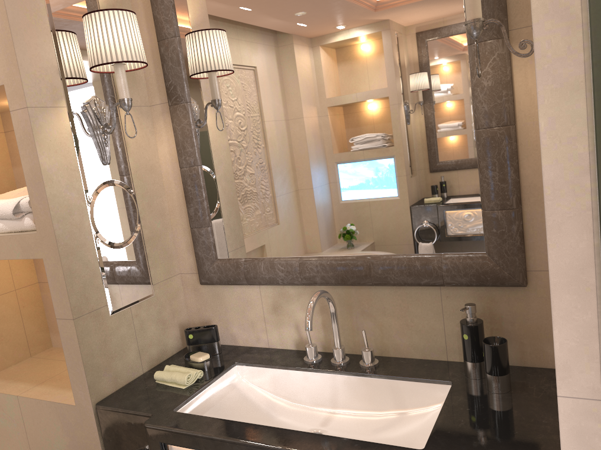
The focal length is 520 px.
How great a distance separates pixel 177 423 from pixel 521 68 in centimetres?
132

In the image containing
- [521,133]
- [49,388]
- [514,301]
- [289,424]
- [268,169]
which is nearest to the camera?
[521,133]

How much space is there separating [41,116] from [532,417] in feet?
5.08

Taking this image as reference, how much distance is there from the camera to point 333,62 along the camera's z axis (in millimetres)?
1554

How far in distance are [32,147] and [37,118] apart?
0.28ft

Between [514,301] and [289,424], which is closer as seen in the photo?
[514,301]

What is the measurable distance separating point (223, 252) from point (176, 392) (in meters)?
0.50

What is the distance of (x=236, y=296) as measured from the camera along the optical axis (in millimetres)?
1925

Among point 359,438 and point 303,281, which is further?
point 303,281

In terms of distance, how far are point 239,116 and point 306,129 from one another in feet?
0.83

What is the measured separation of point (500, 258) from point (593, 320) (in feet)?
2.42

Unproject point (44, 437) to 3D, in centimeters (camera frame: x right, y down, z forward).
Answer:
(-88, 73, 180)

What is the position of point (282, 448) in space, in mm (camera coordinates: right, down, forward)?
(-43, 539, 1264)

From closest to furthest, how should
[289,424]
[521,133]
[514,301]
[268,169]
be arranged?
[521,133] < [514,301] < [289,424] < [268,169]

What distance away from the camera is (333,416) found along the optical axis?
1611mm

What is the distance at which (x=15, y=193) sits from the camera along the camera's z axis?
185 centimetres

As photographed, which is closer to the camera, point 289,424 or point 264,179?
point 289,424

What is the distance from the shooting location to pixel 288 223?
5.70 feet

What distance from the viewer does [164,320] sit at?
6.37ft

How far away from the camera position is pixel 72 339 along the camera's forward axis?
162 cm

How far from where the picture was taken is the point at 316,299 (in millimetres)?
1546

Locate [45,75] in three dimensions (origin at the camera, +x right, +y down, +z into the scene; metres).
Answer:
(-0.76, -0.44, 1.55)

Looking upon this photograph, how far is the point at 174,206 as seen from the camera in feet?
6.47
